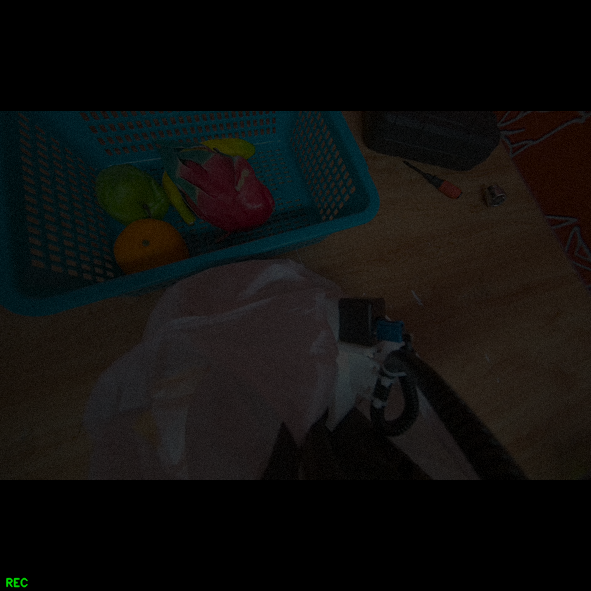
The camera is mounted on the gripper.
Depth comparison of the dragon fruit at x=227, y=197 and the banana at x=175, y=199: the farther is the banana.
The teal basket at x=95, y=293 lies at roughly 17cm from the camera.
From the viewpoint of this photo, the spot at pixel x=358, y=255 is 34cm away.
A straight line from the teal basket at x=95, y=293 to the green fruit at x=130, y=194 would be 13cm long.
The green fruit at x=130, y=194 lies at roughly 23cm from the camera.
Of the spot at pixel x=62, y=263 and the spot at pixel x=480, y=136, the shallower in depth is the spot at pixel x=62, y=263.
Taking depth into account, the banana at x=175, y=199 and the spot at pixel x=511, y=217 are 62cm apart.
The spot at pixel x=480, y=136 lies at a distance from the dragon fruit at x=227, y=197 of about 46cm.
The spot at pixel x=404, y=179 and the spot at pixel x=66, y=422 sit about 59cm from each other.
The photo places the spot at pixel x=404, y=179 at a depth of 40cm.
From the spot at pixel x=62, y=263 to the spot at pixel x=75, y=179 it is 12cm.
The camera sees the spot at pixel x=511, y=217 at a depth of 43cm.
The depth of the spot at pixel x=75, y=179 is 25cm.
